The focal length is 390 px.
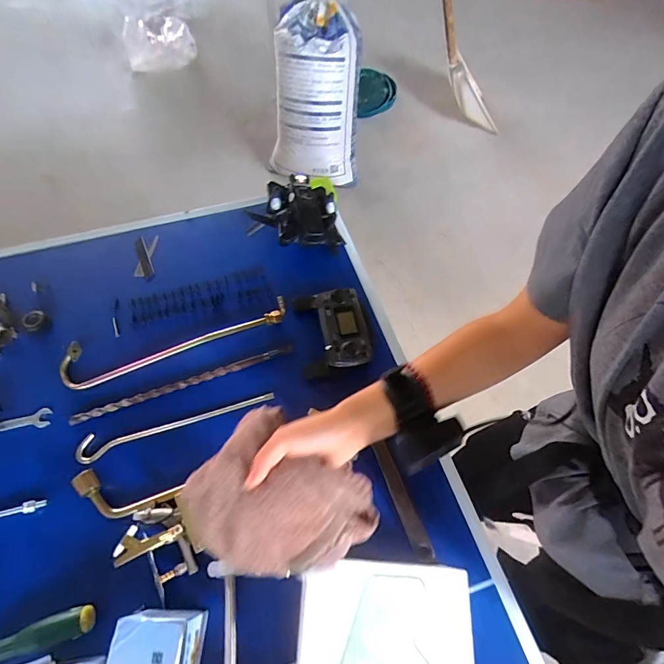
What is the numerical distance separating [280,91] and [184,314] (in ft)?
4.072

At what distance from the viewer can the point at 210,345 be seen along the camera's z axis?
635 millimetres

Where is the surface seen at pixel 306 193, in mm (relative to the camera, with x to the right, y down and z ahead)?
(-48, -259, 732)

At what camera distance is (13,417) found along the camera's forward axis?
1.889 ft

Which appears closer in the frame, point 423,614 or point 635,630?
point 635,630

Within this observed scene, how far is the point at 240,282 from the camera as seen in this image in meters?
0.722

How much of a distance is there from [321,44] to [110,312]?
125.2cm

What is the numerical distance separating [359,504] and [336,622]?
0.468 ft

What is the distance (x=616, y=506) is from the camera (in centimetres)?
34.7

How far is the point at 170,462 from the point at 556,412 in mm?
526

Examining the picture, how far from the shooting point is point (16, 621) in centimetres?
46.3

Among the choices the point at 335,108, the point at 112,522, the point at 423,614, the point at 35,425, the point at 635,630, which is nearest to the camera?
the point at 635,630

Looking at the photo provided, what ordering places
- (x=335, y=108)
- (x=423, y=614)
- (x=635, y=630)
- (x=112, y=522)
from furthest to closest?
(x=335, y=108)
(x=112, y=522)
(x=423, y=614)
(x=635, y=630)

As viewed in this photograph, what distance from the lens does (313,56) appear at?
139.4 cm

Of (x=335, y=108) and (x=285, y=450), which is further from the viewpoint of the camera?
(x=335, y=108)

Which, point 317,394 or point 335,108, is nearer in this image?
point 317,394

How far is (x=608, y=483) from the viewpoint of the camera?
1.168 feet

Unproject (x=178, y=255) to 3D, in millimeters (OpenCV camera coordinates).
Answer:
(-287, -143, 730)

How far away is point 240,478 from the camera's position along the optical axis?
368mm

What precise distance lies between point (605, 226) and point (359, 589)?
0.417 metres

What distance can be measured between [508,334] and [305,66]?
4.737 feet

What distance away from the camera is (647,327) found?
218 millimetres

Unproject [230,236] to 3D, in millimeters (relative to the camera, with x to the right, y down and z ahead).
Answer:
(-188, -177, 722)
